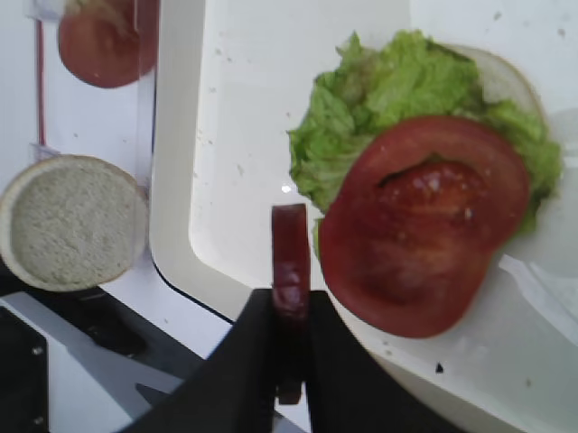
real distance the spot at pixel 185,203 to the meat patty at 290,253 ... 19.2 centimeters.
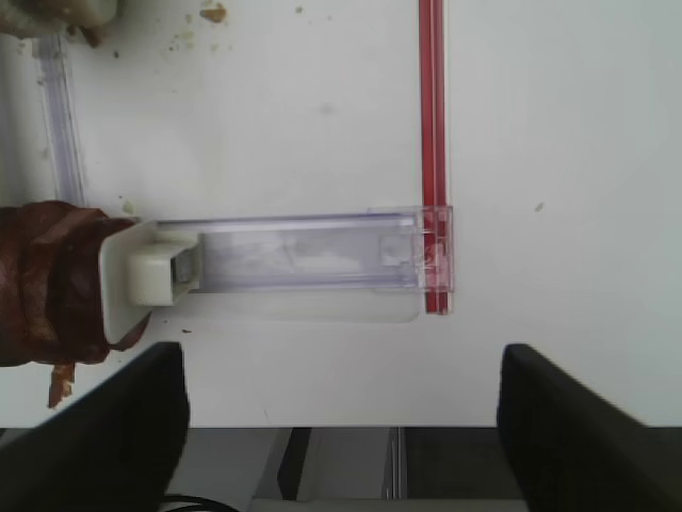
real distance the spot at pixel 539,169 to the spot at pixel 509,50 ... 5.0 centimeters.
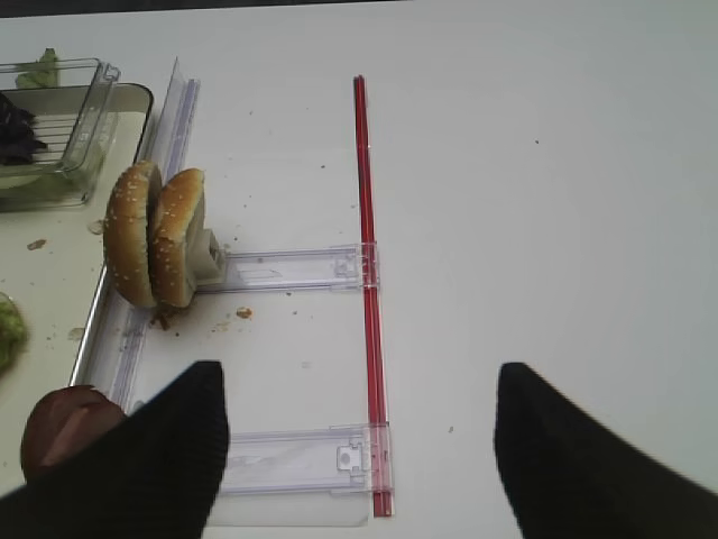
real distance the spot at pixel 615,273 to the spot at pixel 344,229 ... 20.3 centimeters.
